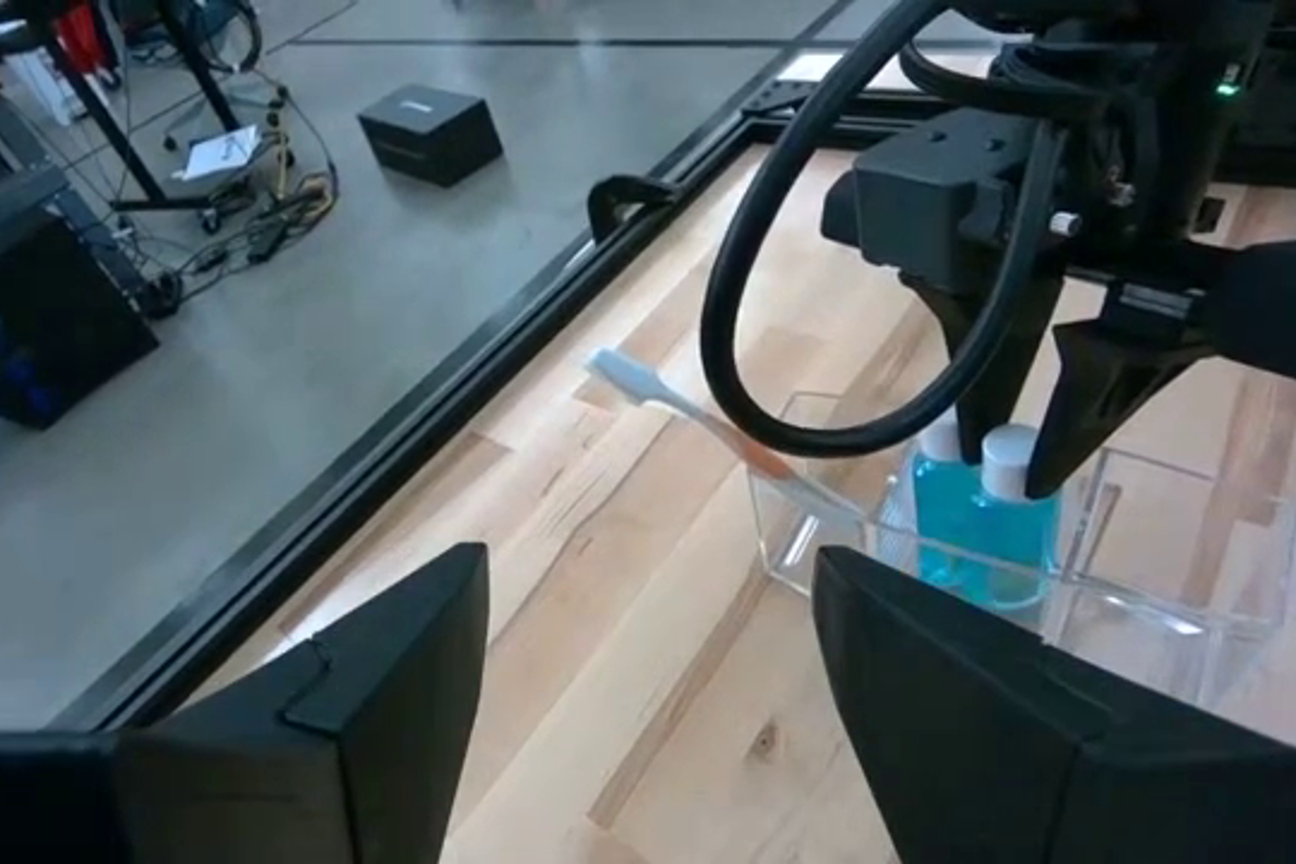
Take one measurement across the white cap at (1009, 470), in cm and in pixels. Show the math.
Actual size ≈ 2.8 cm
Endpoints: (1009, 426), (1009, 500)
Size in pixels = 500 − 426 = 74 px
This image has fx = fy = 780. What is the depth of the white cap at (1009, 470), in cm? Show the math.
Depth = focal length × actual size ÷ size in pixels = 780 × 2.8 ÷ 74 = 29.5 cm
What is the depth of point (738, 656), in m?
0.365
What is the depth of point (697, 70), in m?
2.999
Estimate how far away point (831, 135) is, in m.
0.656
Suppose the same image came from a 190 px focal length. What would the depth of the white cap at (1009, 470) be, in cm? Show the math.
Depth = focal length × actual size ÷ size in pixels = 190 × 2.8 ÷ 74 = 7.2 cm
